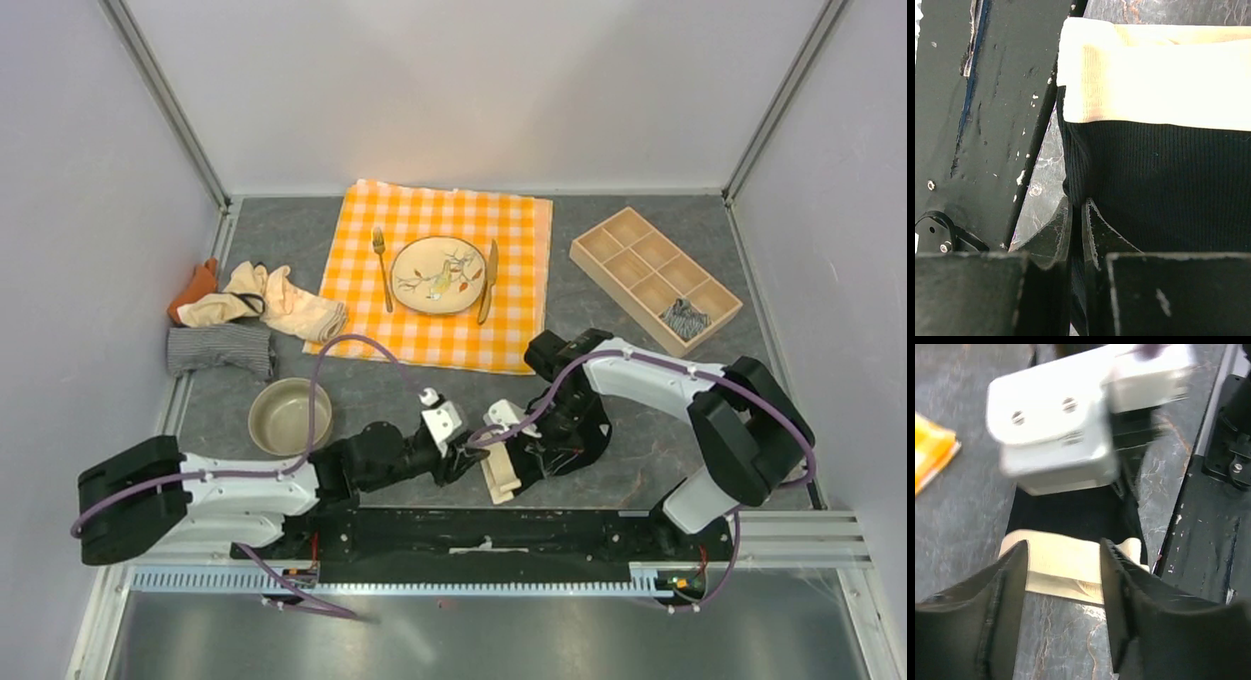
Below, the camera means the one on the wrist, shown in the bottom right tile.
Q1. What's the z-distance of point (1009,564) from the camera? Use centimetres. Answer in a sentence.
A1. The depth of point (1009,564) is 10.6 centimetres.

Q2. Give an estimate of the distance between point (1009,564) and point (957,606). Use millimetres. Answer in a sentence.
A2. In the real scene, point (1009,564) and point (957,606) are separated by 41 millimetres, point to point.

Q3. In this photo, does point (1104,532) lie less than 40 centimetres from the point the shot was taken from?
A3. yes

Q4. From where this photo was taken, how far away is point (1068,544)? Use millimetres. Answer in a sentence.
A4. The camera is separated from point (1068,544) by 238 millimetres.

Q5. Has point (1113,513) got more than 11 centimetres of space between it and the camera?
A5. yes

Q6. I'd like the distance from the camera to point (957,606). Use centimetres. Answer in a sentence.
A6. Looking through the camera, point (957,606) is about 6.5 centimetres away.

